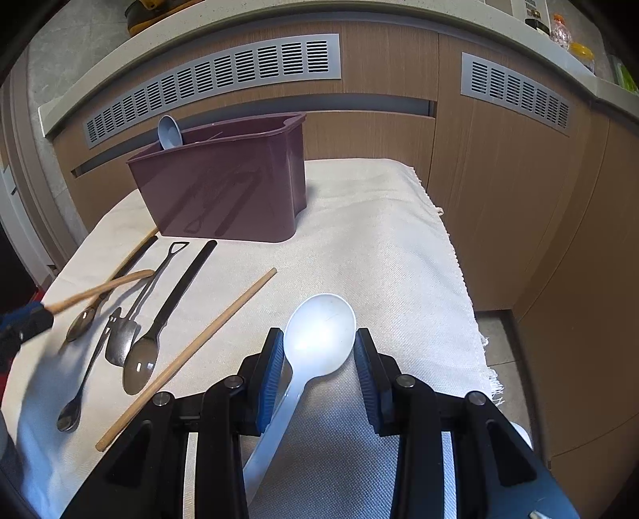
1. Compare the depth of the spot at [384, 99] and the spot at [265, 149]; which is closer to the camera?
spot at [265, 149]
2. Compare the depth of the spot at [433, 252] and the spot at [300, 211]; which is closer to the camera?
spot at [433, 252]
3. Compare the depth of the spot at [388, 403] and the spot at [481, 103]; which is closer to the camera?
spot at [388, 403]
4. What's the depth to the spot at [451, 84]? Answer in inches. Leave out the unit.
10.0
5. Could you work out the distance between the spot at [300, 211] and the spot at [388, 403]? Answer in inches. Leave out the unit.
8.7
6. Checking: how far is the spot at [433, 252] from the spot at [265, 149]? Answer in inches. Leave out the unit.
6.2
